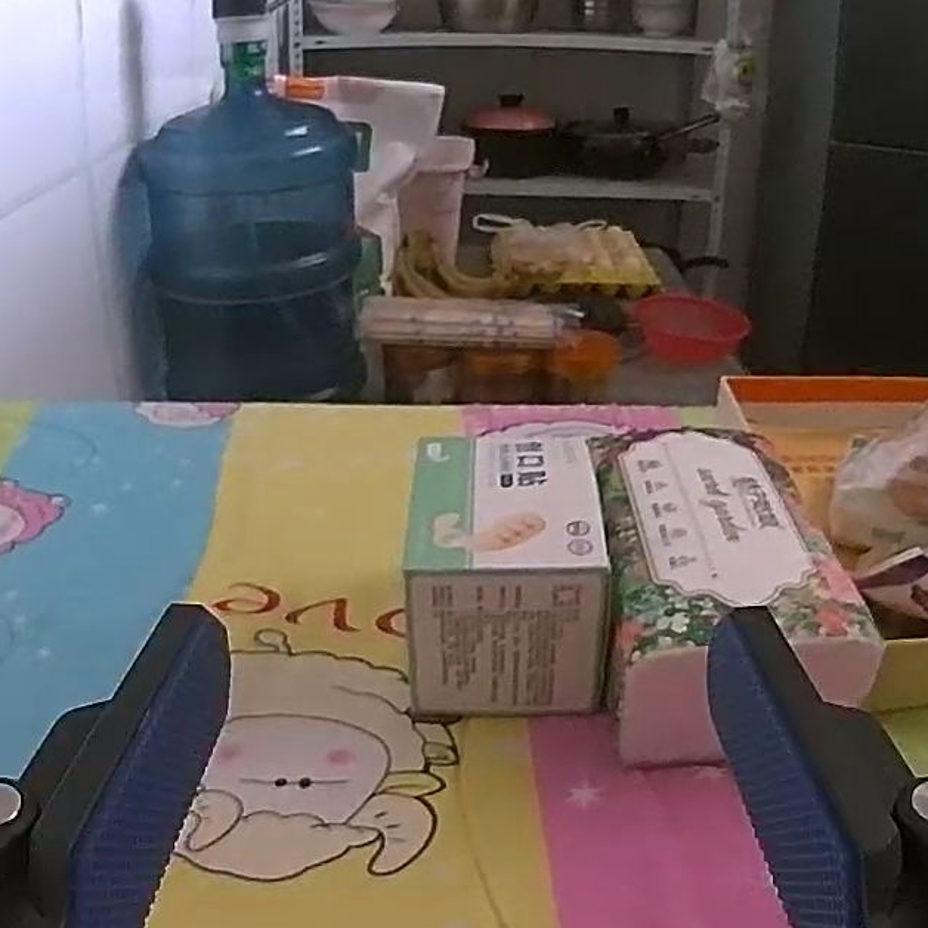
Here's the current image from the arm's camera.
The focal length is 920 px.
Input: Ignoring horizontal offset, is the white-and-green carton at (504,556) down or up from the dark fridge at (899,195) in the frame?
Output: down
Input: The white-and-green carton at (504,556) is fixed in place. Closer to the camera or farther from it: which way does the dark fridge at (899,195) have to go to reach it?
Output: closer
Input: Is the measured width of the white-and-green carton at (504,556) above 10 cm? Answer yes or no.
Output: no
